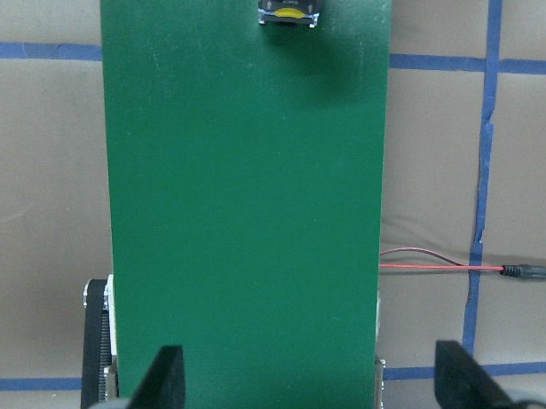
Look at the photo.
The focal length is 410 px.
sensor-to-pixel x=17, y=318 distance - 297 millimeters
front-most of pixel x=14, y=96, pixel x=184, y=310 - Pixel x=184, y=310
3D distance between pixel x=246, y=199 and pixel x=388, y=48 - 108 millimeters
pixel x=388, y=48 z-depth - 211 millimeters
